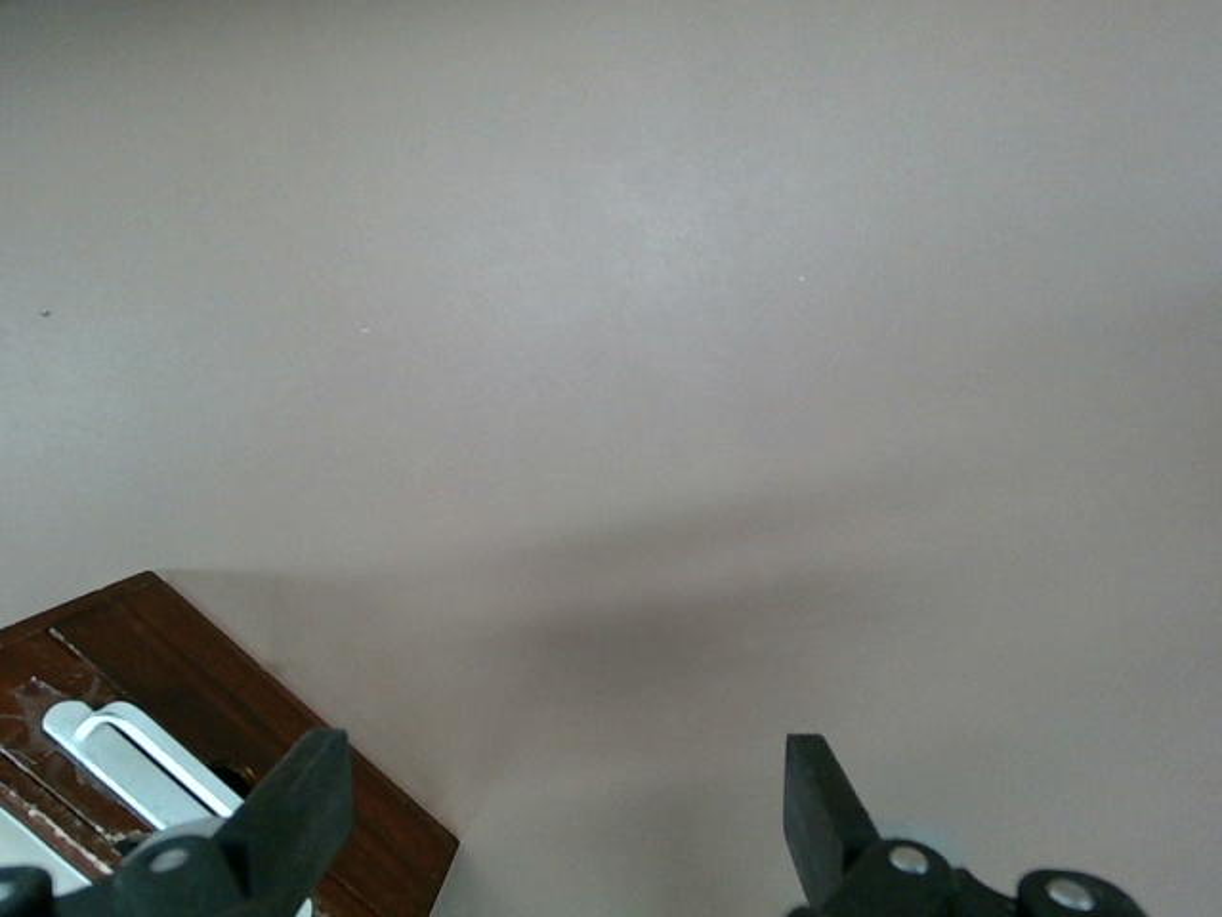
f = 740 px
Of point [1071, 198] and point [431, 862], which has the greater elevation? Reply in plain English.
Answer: It's point [431, 862].
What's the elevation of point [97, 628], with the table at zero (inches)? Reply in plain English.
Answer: It's 3.5 in up.
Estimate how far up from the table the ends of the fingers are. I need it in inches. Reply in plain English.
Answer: The drop is 16.3 in.
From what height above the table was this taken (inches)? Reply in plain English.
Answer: The camera is at 22.2 in.
